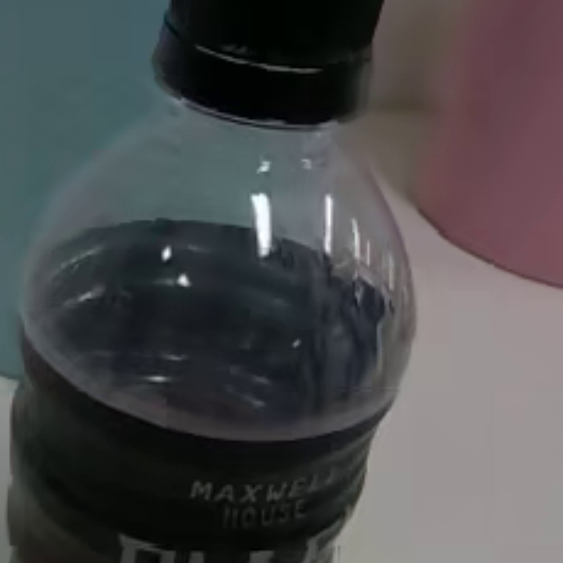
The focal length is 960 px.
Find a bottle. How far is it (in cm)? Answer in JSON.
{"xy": [209, 353], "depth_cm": 14.2}
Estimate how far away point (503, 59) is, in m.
0.420
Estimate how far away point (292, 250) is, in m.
0.142
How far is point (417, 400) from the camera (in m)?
0.353
